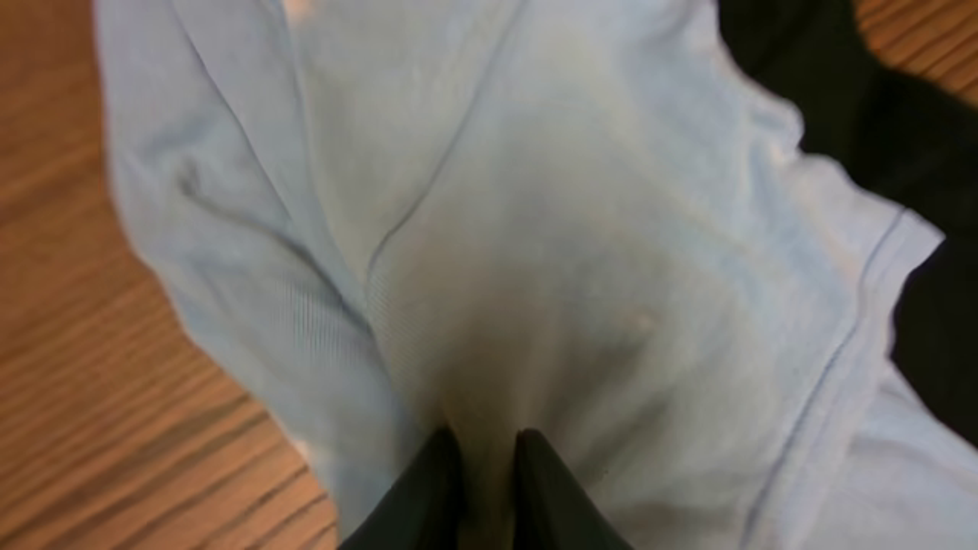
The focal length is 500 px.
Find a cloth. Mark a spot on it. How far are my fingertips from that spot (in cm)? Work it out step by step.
Where the fingertips would meet: at (483, 455), depth ~ 9.5 cm
Cloth: at (491, 226), depth ~ 14.0 cm
Forward = object depth - fingertip depth = 14.0 - 9.5 = 4.5 cm
Right of the fingertips ~ 0.2 cm
Down from the fingertips ~ -4.8 cm
Total distance = sqrt(forward**2 + right**2 + down**2) = sqrt(4.5**2 + 0.2**2 + (-4.8)**2) = 6.6 cm
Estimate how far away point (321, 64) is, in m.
0.148
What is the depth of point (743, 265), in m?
0.143
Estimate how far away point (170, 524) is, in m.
0.136
